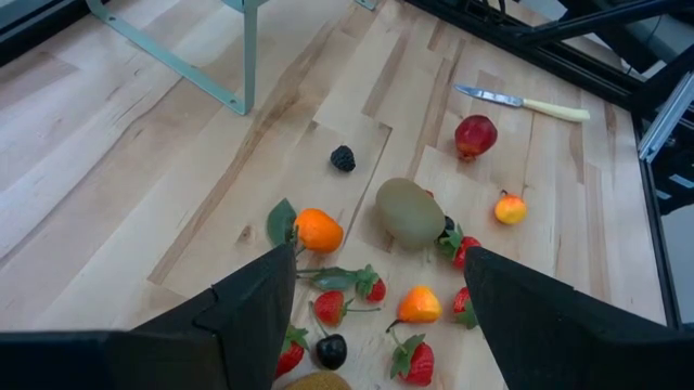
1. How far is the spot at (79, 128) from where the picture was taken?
313 millimeters
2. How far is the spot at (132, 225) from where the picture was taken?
285 millimeters
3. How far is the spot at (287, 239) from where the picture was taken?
308 millimeters
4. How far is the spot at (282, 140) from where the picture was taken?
367 millimeters
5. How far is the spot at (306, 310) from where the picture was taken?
287 millimeters
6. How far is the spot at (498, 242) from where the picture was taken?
376 millimeters
